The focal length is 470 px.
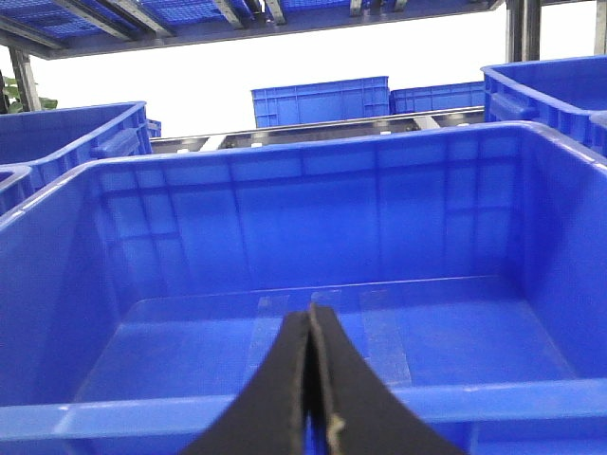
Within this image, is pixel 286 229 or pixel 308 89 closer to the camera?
pixel 286 229

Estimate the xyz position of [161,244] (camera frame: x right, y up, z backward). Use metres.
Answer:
(-0.143, -0.028, -0.483)

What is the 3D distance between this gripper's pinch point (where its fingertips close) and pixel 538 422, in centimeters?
8.3

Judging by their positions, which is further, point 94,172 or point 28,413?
point 94,172

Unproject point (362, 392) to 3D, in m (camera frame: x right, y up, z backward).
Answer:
(0.010, -0.029, -0.077)

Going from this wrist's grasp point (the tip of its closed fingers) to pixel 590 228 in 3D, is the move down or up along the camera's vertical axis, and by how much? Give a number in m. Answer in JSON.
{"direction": "up", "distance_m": 0.023}

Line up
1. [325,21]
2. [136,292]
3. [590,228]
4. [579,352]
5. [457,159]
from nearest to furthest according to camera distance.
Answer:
[590,228] < [579,352] < [457,159] < [136,292] < [325,21]

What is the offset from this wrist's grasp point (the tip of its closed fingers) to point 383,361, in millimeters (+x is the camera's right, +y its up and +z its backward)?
(67, -91, -280)

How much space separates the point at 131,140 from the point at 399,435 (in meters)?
0.68

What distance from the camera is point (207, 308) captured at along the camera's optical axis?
489 mm

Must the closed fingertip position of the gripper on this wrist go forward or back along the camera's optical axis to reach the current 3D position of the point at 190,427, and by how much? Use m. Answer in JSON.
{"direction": "forward", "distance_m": 0.043}

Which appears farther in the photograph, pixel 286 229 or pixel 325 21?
pixel 325 21

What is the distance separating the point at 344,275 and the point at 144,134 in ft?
1.40

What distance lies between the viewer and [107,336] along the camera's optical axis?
17.77 inches

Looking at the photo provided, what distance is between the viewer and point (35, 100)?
2135 mm

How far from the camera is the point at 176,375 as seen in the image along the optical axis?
0.41 m

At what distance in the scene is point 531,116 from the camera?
0.54m

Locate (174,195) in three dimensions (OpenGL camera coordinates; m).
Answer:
(-0.124, 0.020, -0.459)

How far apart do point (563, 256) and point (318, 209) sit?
21.2cm

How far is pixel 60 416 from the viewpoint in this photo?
0.17 m

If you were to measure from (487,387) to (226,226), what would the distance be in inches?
13.61

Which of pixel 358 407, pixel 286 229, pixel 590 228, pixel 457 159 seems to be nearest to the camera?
pixel 358 407

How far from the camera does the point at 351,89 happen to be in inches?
57.91

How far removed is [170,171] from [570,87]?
0.63 m

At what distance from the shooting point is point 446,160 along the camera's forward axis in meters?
0.43

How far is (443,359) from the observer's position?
38.9 cm

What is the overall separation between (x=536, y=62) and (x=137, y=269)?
0.65 metres
